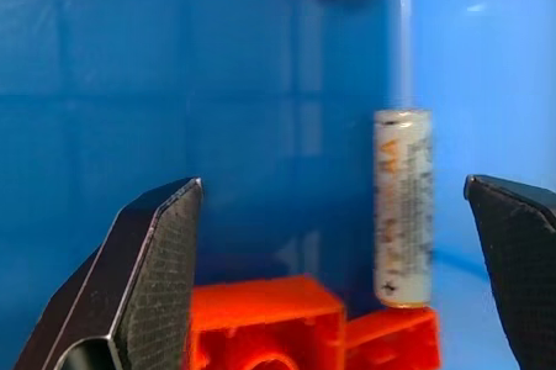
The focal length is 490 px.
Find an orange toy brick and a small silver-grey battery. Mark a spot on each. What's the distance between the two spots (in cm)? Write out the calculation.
Orange toy brick: pixel (268, 358), depth ≈ 10.3 cm
Small silver-grey battery: pixel (403, 206), depth ≈ 11.7 cm
Gap across the image ≈ 4.5 cm
Depth gap = 11.7 - 10.3 = 1.4 cm
Total distance = √(gap across the image² + depth gap²) = √(4.5² + 1.4²) = 4.7 cm
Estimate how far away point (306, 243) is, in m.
0.126
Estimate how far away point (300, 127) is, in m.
0.123
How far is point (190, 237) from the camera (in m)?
0.093
